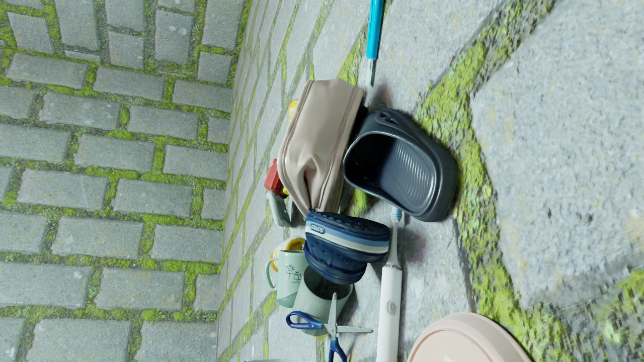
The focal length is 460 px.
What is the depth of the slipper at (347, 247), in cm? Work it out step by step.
Edge pixels: (303, 247), (389, 247)
Physical size across the view ≈ 12.3 cm
Size in pixels = 389 - 303 = 86 px
Depth = focal length * physical size / size in pixels = 460 * 12.3 / 86 = 65.8 cm
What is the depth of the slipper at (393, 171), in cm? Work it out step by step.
Edge pixels: (354, 138), (456, 190)
Physical size across the view ≈ 15.0 cm
Size in pixels = sqrt((456 - 354)^2 + (190 - 138)^2) = 114 px
Depth = focal length * physical size / size in pixels = 460 * 15.0 / 114 = 60.5 cm
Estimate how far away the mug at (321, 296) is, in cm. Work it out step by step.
Edge pixels: (328, 281), (306, 333)
Physical size across the view ≈ 9.7 cm
Size in pixels = sqrt((328 - 306)^2 + (333 - 281)^2) = 56 px
Depth = focal length * physical size / size in pixels = 460 * 9.7 / 56 = 79.7 cm
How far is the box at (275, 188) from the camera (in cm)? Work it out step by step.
Edge pixels: (270, 166), (290, 226)
Physical size across the view ≈ 15.4 cm
Size in pixels = sqrt((290 - 270)^2 + (226 - 166)^2) = 63 px
Depth = focal length * physical size / size in pixels = 460 * 15.4 / 63 = 112.4 cm
